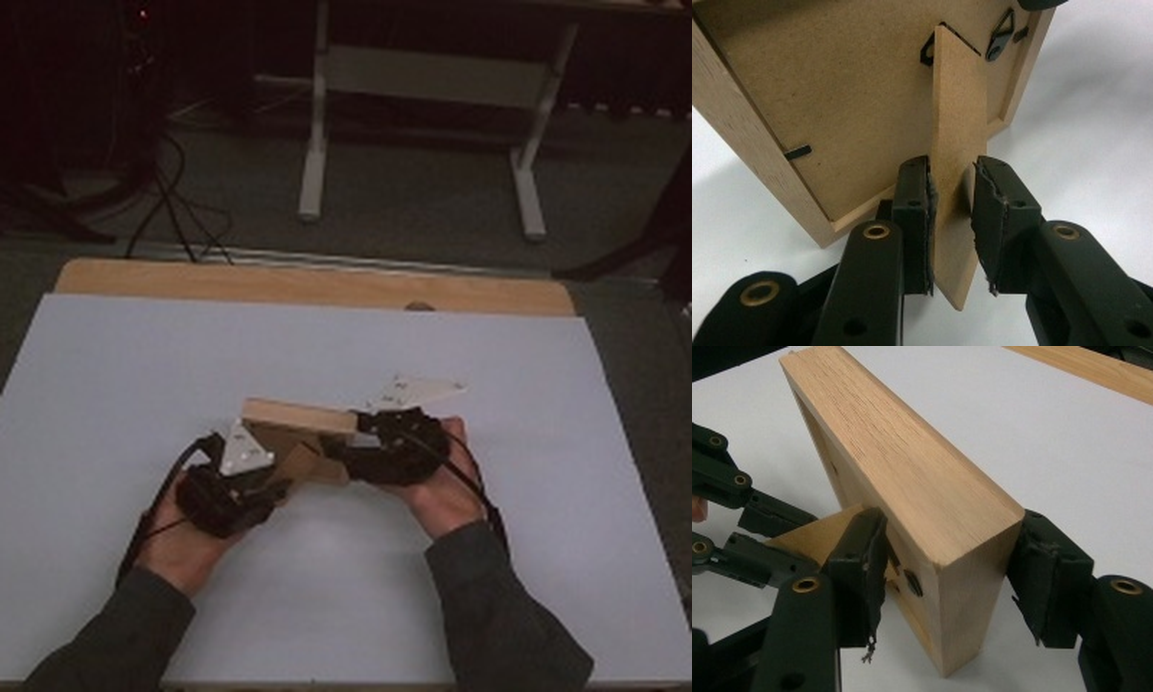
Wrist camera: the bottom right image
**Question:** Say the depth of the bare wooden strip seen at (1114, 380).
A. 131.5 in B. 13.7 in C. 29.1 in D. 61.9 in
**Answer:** B. 13.7 in

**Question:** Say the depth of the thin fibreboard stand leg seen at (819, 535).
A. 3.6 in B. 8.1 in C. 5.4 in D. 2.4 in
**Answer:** C. 5.4 in

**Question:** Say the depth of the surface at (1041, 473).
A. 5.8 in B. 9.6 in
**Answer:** B. 9.6 in

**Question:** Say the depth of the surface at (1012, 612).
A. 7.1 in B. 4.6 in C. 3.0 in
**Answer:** A. 7.1 in

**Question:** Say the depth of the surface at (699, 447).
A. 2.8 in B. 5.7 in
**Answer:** B. 5.7 in

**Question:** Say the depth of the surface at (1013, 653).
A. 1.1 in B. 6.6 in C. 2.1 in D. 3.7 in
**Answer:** B. 6.6 in

